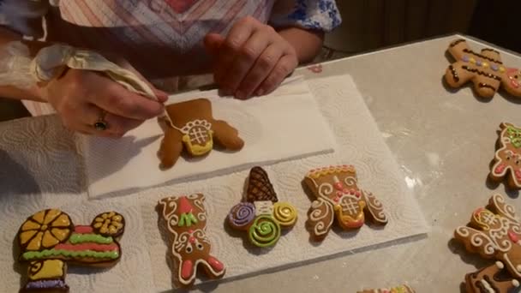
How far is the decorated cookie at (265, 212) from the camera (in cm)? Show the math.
Edge pixels: (247, 176), (295, 224)
True size ≈ 8.8 cm
Apparent size = √((295 − 247)² + (224 − 176)²) = 68 px
Focal length ≈ 620 px
Depth = focal length × true size / apparent size = 620 × 8.8 / 68 = 80.2 cm
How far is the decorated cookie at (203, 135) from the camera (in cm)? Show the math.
Edge pixels: (157, 153), (238, 132)
True size ≈ 11.9 cm
Apparent size = √((238 − 157)² + (153 − 132)²) = 84 px
Depth = focal length × true size / apparent size = 620 × 11.9 / 84 = 87.8 cm
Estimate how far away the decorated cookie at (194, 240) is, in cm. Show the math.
Edge pixels: (168, 196), (192, 284)
True size ≈ 11.5 cm
Apparent size = √((192 − 168)² + (284 − 196)²) = 91 px
Depth = focal length × true size / apparent size = 620 × 11.5 / 91 = 78.4 cm
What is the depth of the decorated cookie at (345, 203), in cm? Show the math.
Edge pixels: (306, 223), (383, 205)
True size ≈ 10.5 cm
Apparent size = √((383 − 306)² + (223 − 205)²) = 79 px
Depth = focal length × true size / apparent size = 620 × 10.5 / 79 = 82.4 cm
